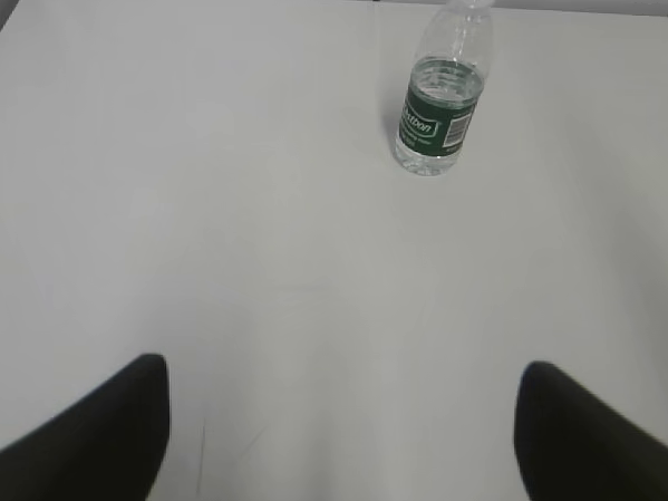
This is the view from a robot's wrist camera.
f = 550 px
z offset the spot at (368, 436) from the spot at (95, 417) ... 24.4 cm
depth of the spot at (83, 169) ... 45.2 cm
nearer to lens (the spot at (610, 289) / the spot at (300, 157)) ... the spot at (610, 289)
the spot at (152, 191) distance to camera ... 44.2 cm
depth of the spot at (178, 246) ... 41.1 cm
